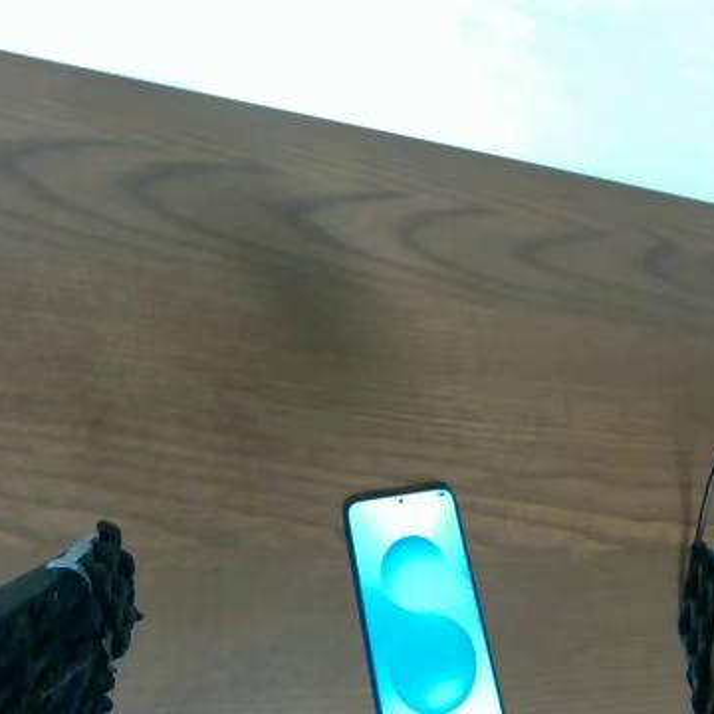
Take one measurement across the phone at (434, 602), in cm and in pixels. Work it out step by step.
True span ≈ 7.5 cm
Endpoints: (362, 615), (477, 595)
Span in pixels = √((477 - 362)² + (615 - 595)²) = 117 px
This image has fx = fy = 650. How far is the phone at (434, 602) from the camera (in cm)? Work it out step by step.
Distance from the camera = focal length × true span / span in pixels = 650 × 7.5 / 117 = 41.7 cm
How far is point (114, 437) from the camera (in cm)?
38.3
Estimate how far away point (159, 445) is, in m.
0.39
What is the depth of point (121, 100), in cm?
48.5
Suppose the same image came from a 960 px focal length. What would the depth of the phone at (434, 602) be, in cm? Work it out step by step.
Distance from the camera = focal length × true span / span in pixels = 960 × 7.5 / 117 = 61.5 cm
